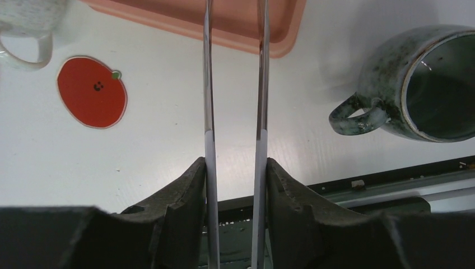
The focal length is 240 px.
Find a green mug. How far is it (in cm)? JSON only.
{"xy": [414, 95], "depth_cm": 24.8}
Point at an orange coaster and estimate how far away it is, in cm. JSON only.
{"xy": [93, 92], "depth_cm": 28.6}
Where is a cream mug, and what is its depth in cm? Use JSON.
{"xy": [30, 17], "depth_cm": 21.8}
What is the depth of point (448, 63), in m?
0.223
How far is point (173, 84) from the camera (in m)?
0.276
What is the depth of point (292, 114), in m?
0.274
